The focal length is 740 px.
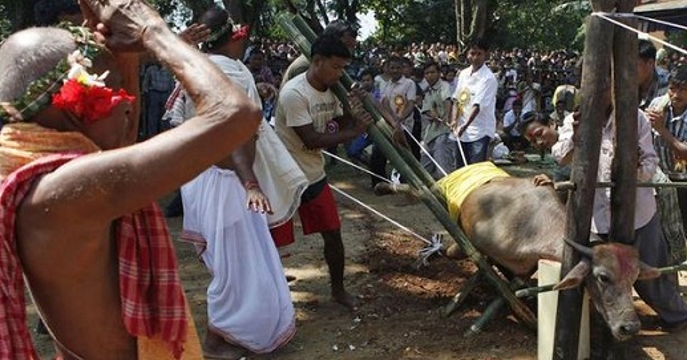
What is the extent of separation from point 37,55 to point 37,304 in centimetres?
59

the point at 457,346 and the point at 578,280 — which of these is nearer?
the point at 578,280

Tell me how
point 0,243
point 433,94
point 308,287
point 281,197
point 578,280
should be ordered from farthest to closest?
1. point 433,94
2. point 308,287
3. point 281,197
4. point 578,280
5. point 0,243

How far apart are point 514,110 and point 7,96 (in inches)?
496

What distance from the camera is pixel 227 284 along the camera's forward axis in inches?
166

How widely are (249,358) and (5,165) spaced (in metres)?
2.87

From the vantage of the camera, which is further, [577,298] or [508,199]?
[508,199]

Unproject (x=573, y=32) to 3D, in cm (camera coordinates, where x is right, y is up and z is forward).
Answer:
(1087, 697, 3465)

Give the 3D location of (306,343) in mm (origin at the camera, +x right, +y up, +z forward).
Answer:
(-229, -1012, 4606)

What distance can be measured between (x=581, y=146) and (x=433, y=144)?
4.74m

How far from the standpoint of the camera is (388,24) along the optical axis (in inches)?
1559

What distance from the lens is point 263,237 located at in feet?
14.1

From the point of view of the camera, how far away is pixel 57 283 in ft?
5.53

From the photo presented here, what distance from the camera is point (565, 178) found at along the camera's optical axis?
5574 mm

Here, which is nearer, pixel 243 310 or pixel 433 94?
pixel 243 310

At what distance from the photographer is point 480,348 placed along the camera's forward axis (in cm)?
450

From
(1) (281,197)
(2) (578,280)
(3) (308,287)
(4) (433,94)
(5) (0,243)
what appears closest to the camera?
(5) (0,243)

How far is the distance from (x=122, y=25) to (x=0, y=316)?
73 cm

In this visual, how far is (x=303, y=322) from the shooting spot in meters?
4.97

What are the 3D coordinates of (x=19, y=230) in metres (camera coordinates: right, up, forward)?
(-0.70, -0.11, 1.63)

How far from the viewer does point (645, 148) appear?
168 inches

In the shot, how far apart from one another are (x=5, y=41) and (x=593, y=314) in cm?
324

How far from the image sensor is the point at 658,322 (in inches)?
190
